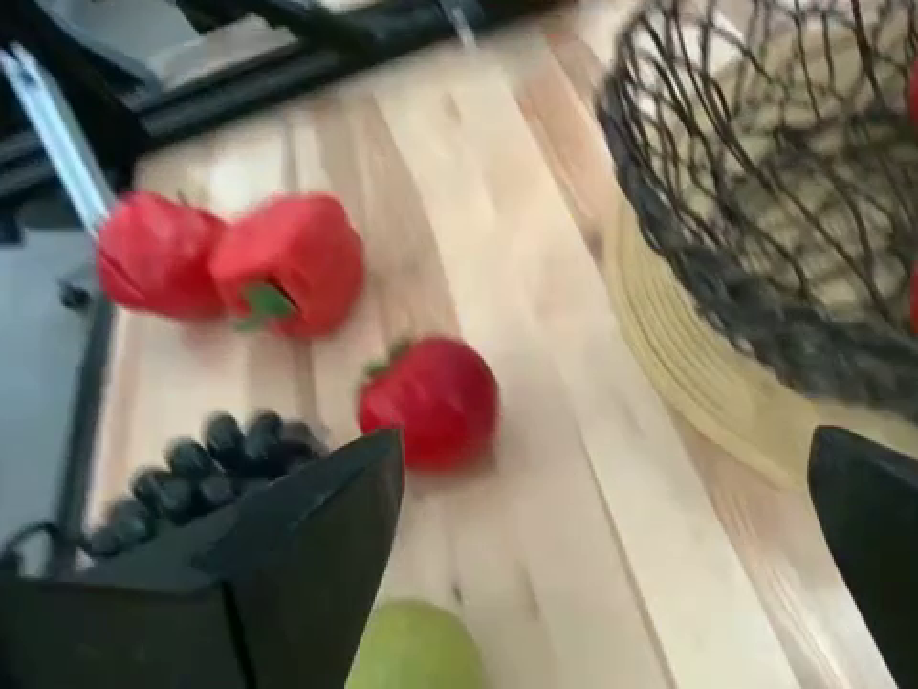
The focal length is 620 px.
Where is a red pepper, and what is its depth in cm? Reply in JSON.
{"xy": [285, 259], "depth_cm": 33.8}
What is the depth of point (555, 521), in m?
0.29
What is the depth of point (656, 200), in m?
0.24
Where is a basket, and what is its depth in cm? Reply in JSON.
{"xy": [796, 198], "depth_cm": 36.0}
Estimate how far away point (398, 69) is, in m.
0.53
